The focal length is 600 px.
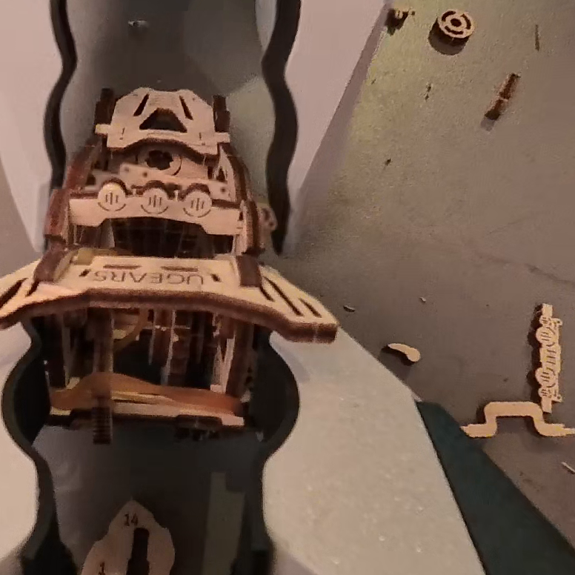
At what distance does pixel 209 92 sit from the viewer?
20.1 centimetres

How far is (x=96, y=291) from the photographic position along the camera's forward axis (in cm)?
9.3

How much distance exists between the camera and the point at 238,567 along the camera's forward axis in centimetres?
14.2

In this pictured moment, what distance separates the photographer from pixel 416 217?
0.202 metres

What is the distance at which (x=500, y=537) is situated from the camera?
77 mm

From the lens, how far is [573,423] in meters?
0.187

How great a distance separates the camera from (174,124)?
0.164 metres

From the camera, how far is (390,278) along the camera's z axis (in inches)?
7.51
